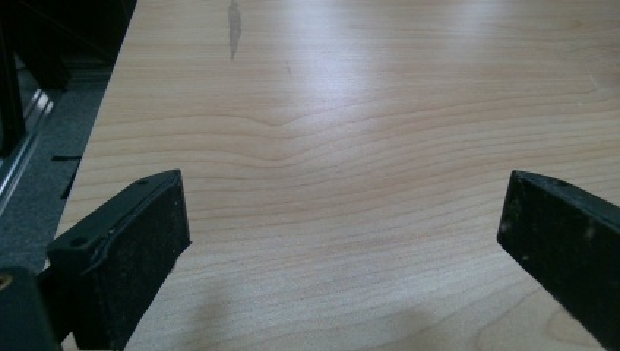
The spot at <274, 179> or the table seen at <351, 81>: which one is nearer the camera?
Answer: The spot at <274, 179>.
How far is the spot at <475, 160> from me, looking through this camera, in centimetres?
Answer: About 18.0 centimetres.
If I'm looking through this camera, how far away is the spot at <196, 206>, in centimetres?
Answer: About 15.0 centimetres.
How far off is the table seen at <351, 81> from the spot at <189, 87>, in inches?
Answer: About 4.2 inches.
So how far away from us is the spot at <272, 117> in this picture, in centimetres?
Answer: About 19.1 centimetres.
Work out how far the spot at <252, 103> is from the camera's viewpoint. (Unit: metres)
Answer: About 0.198 metres.
